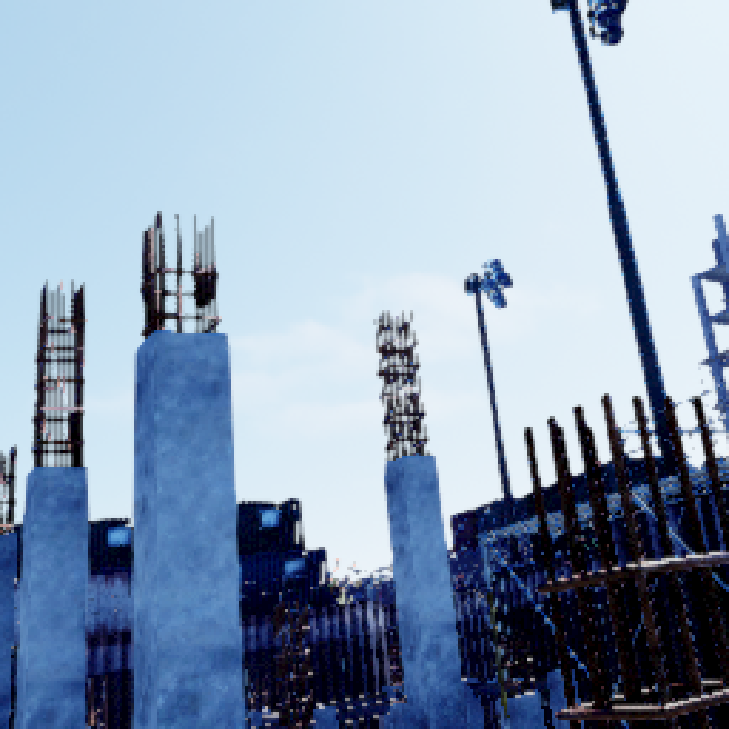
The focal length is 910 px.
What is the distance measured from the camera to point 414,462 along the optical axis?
1421 centimetres

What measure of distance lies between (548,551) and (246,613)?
38.8 meters

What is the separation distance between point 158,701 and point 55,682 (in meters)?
5.02

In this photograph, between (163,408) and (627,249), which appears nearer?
(163,408)

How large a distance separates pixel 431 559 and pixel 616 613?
11.2 metres

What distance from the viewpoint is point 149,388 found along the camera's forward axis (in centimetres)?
764

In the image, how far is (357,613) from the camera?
131 ft

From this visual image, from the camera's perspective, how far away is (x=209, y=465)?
7535 millimetres

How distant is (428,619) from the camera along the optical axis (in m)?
13.6

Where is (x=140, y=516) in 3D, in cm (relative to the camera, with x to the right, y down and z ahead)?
(-165, 113, 760)

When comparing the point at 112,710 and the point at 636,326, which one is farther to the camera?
the point at 112,710

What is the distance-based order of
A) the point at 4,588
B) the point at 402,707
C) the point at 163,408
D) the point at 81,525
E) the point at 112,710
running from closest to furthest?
the point at 163,408
the point at 81,525
the point at 4,588
the point at 402,707
the point at 112,710

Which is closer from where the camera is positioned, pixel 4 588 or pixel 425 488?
pixel 425 488

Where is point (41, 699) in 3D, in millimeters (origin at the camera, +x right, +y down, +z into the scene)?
(-3418, 3604, 11261)

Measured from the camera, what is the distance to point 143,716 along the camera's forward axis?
282 inches

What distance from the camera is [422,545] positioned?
13.9 meters

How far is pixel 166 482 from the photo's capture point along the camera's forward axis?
7.36m

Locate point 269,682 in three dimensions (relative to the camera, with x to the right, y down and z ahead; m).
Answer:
(-3.24, 11.92, 37.54)

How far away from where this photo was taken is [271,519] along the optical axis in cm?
4473

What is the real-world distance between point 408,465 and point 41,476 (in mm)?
5039

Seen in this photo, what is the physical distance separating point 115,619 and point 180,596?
108 ft

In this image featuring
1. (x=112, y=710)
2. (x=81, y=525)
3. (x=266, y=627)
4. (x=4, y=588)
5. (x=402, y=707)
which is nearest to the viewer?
(x=81, y=525)

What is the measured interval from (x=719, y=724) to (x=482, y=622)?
33730 millimetres
